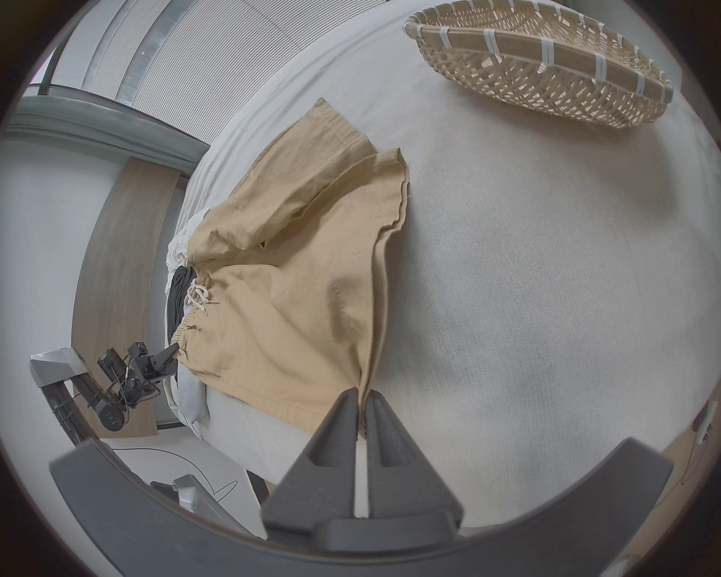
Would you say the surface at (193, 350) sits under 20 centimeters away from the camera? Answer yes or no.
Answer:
No
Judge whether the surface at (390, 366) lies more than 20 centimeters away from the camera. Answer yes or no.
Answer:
No
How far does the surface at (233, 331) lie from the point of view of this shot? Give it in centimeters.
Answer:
23.4
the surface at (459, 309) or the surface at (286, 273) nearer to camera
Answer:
surface at (459, 309)
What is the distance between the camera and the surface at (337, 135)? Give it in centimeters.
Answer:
20.9
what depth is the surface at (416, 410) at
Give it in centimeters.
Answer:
13.0
